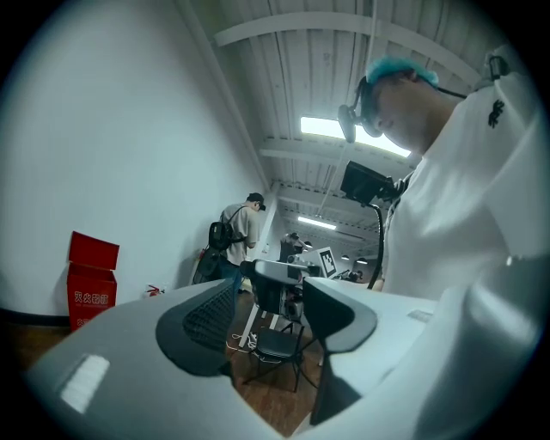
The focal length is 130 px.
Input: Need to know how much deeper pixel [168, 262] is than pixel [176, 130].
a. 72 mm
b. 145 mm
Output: b. 145 mm
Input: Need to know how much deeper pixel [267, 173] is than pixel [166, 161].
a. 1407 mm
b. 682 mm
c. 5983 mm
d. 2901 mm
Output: a. 1407 mm
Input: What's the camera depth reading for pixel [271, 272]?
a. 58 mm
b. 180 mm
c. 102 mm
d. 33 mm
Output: b. 180 mm
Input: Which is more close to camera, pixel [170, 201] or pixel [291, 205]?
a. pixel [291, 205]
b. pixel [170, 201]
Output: b. pixel [170, 201]
